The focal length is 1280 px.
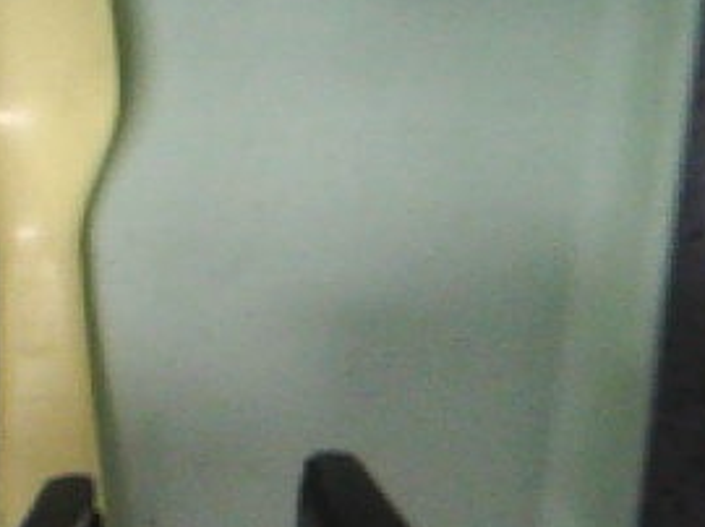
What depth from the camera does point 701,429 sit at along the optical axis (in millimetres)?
184

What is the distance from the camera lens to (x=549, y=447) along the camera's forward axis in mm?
178

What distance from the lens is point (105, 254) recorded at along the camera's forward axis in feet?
0.569

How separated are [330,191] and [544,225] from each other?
0.096 ft

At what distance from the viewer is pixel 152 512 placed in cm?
17.4

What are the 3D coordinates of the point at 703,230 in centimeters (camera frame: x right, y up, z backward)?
(4.8, 0.5, -18.5)

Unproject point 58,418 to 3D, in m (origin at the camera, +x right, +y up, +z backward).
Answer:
(-0.039, -0.021, -0.170)

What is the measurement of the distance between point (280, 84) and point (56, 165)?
33 millimetres

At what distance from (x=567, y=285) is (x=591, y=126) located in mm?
22

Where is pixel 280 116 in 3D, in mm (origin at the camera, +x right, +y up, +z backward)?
(-10, 20, -176)

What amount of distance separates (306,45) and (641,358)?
0.199 ft

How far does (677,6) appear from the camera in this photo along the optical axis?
0.176 m

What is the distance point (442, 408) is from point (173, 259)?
0.042 metres

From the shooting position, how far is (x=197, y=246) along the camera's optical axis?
17.5 centimetres

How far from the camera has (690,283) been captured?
0.184 m

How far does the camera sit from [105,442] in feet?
0.569

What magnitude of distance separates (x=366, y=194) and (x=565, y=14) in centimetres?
3.7

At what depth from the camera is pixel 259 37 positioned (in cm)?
17.6
